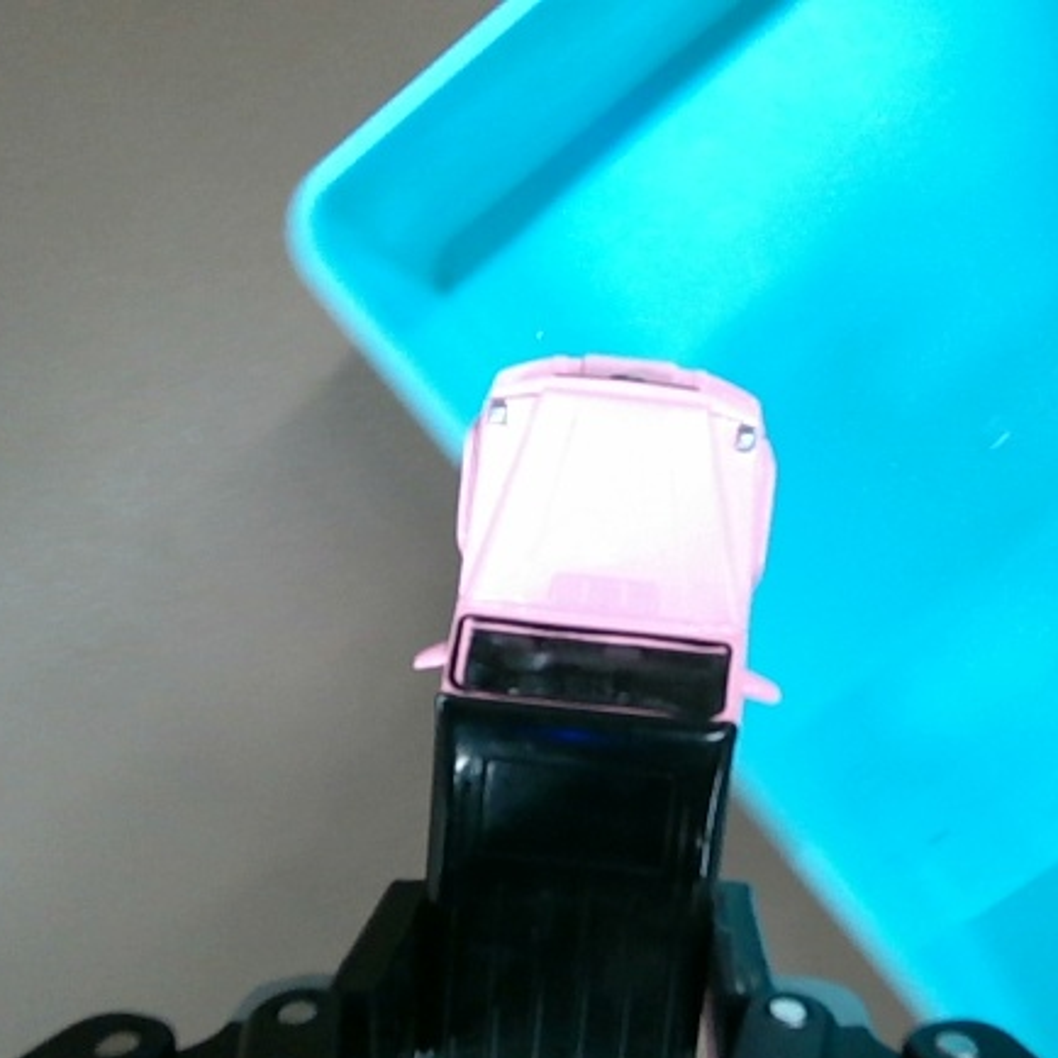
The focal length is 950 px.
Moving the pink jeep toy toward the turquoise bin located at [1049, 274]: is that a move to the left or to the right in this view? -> Right.
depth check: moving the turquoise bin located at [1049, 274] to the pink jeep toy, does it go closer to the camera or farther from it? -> Closer.
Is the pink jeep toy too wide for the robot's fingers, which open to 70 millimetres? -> No.
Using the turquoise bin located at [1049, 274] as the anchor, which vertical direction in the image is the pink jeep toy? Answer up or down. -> Down.
